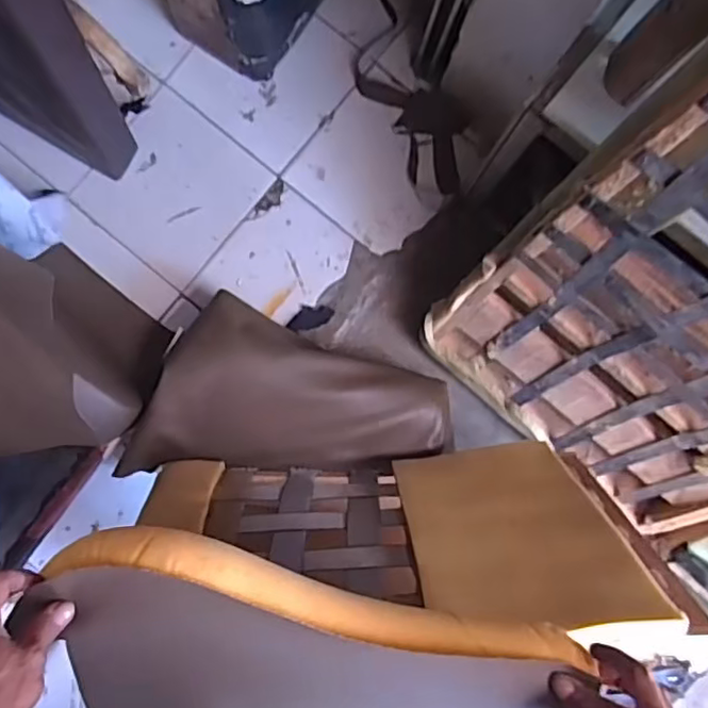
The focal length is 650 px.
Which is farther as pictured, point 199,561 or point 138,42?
point 138,42

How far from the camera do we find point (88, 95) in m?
1.009

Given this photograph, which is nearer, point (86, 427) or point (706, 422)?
point (86, 427)

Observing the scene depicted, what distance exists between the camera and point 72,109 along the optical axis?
0.994 m

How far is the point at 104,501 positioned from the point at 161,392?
275 mm

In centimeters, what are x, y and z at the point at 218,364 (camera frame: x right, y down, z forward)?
(-23.8, 2.1, 111.3)

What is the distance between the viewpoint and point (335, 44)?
1.302 metres

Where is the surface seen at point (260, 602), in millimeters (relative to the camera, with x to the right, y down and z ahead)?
(-78, 205, 517)

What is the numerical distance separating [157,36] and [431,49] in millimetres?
527

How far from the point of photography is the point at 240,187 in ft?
4.220

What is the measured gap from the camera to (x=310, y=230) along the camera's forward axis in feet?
4.220

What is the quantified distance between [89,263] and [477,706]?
1017 mm

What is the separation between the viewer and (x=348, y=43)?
1.303m

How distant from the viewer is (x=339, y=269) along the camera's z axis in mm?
1282

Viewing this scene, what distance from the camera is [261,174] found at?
4.230 ft

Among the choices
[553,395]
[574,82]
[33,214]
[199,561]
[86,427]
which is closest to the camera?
[199,561]

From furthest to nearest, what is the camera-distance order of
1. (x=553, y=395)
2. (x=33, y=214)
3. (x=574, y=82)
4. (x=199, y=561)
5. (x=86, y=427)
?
1. (x=553, y=395)
2. (x=33, y=214)
3. (x=574, y=82)
4. (x=86, y=427)
5. (x=199, y=561)

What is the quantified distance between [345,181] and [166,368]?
51.1 cm

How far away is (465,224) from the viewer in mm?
1299

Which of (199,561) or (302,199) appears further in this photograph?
(302,199)

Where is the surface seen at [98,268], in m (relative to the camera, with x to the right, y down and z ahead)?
(-0.492, -0.161, 1.214)

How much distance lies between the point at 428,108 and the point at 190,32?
46.9 centimetres

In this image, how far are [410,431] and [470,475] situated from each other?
0.152 m
